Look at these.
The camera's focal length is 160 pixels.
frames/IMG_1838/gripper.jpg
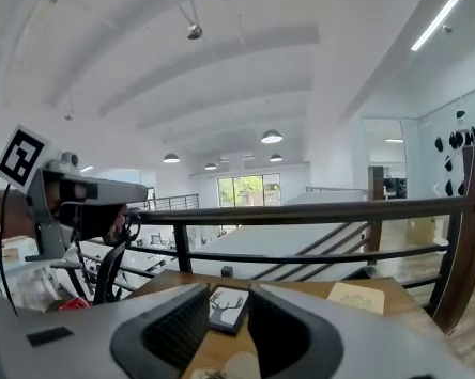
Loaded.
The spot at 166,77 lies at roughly 2.95 m from the camera.
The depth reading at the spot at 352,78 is 1.56 m.
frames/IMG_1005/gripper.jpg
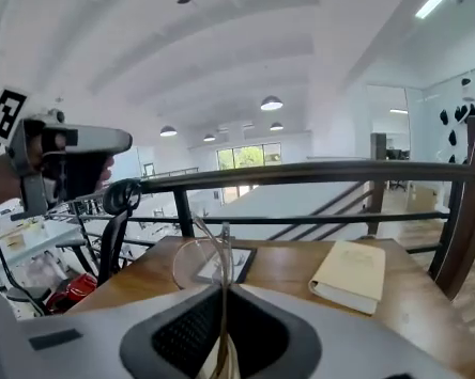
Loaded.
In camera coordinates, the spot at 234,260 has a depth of 0.50 m.
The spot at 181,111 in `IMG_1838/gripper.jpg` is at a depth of 4.32 m.
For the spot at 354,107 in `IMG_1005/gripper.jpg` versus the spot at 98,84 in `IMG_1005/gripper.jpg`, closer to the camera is the spot at 354,107 in `IMG_1005/gripper.jpg`.
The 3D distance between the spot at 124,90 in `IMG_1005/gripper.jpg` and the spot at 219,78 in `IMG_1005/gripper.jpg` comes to 2.65 m.
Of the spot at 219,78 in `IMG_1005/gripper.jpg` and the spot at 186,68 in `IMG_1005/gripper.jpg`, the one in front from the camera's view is the spot at 186,68 in `IMG_1005/gripper.jpg`.
